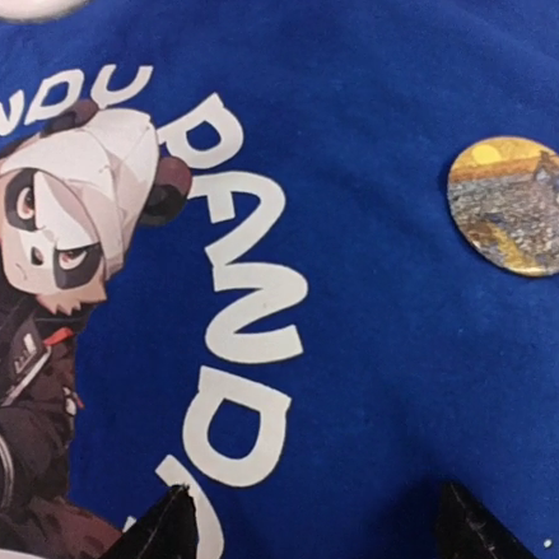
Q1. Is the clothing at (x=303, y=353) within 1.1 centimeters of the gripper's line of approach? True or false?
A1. false

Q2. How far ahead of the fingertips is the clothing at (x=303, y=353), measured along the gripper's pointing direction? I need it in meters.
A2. About 0.028 meters, forward only.

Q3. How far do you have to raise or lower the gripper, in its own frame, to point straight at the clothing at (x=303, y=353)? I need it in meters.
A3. It's 0.026 meters up in the gripper's frame.

